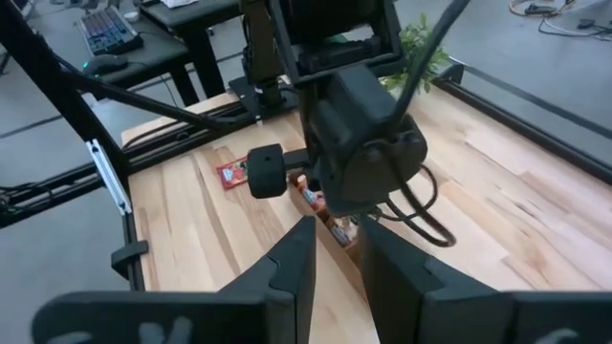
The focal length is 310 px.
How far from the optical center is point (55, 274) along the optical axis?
1534mm

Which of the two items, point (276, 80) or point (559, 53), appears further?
point (559, 53)

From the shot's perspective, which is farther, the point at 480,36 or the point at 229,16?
the point at 480,36

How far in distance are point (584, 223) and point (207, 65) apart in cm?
100.1

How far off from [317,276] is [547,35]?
10.602 feet

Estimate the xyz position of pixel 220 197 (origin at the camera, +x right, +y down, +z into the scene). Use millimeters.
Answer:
(-163, 44, 586)

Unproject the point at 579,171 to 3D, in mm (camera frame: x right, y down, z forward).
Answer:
(464, -4, 521)

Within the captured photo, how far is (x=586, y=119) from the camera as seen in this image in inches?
74.27

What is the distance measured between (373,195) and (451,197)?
0.361m

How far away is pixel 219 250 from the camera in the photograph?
507 millimetres

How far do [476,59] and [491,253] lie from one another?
2.564 m

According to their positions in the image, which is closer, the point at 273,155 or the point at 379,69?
the point at 379,69

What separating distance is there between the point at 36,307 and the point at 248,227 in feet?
5.093

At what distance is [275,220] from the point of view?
0.535 meters

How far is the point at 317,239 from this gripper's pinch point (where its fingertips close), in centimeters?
39.6

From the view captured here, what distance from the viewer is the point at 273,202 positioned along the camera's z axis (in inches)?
22.13

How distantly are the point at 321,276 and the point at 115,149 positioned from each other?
0.483m

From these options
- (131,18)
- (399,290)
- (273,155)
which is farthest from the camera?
(131,18)

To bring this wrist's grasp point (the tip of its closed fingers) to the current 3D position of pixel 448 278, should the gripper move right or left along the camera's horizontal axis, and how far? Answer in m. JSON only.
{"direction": "right", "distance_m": 0.018}

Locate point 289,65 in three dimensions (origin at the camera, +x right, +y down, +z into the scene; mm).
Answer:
(-11, -69, 199)

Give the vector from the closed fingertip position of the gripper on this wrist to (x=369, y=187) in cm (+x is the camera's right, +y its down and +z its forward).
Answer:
(3.2, -0.9, 10.2)

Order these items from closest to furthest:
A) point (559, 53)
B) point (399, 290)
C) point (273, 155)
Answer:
point (399, 290)
point (273, 155)
point (559, 53)

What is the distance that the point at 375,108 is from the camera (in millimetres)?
180

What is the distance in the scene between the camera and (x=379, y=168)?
7.84 inches

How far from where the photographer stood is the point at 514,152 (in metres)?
0.568

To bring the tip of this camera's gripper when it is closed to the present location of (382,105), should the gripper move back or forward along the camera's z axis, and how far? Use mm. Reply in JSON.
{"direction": "forward", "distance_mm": 72}

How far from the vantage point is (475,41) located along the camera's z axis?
2.705 m
